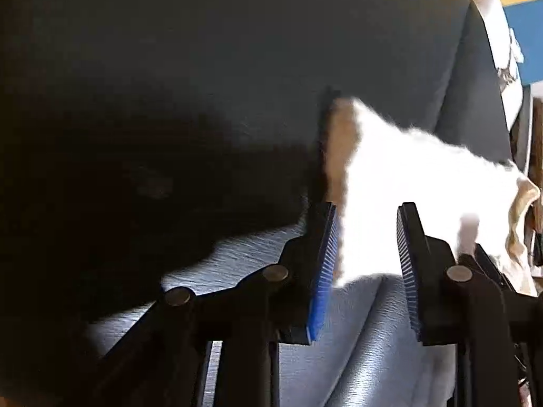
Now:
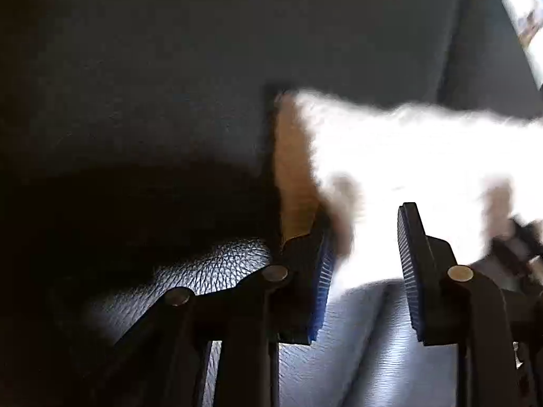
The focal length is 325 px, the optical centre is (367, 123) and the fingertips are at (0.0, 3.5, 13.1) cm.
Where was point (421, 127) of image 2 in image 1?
[424, 147]
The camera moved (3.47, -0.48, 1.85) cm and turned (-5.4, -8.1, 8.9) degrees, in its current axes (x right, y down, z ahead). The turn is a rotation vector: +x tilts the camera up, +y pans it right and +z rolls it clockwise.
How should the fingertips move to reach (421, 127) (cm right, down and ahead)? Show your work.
Same point in image 1: (424, 147)
Lens distortion: small
Without the rotation = (424, 147) rotated by (5.4, 8.1, -8.9) degrees = (473, 104)
Parallax in x = 473 − 421 = 52 px
Pixels from centre = 473 − 367 = 106 px
Depth = (focal length × move right − pixels from centre × move ahead) ÷ parallax = (325 × 3.47 − 106 × 1.85) ÷ 52 = (1127.75 − 196.1) ÷ 52 = 931.65 ÷ 52 = 17.9 cm
Right of the camera = (x − centre x) × depth ÷ focal length = (421 − 367) × 17.9 ÷ 325 = 3.0 cm
Down from the camera = (y − centre y) × depth ÷ focal length = (127 − 123) × 17.9 ÷ 325 = 0.2 cm
Offset = (right, down, depth) − fingertips = (3.0, 0.2, 17.9) − (0.0, 3.5, 13.1) = (3.0, -3.3, 4.8) cm
If I closed now, would that point be between the fingertips? no
